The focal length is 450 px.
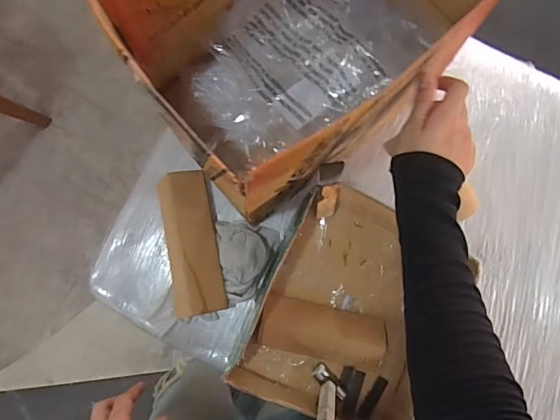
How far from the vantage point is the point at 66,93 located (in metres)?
1.472

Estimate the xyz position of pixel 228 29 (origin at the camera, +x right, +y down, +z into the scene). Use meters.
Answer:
(-0.069, -0.244, 0.602)

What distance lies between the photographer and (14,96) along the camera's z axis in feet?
4.673

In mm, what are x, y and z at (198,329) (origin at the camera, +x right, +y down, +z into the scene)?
(-108, 158, 586)

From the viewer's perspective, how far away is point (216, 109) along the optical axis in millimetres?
618

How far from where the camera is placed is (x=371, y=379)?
577 millimetres

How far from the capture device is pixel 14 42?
147.1 centimetres

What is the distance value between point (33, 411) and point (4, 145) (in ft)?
2.615

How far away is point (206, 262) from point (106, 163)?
1.003m

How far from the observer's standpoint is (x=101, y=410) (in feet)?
1.609

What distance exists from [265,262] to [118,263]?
20.6 cm

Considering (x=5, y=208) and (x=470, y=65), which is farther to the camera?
(x=5, y=208)

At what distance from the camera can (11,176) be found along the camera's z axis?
129.3cm

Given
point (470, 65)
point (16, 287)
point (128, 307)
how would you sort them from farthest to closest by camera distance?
point (16, 287) → point (470, 65) → point (128, 307)

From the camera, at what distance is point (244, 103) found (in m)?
0.611

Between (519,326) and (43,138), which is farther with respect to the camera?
(43,138)

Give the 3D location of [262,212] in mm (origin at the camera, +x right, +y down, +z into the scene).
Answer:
(-22, 3, 584)

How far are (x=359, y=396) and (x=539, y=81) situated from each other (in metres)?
0.545

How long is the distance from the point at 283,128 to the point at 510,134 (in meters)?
0.338

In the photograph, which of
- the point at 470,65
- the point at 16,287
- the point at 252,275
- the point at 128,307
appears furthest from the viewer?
the point at 16,287

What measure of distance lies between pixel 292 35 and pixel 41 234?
1.062 meters

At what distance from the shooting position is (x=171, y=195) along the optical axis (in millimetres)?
568

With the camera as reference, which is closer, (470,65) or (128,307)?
(128,307)
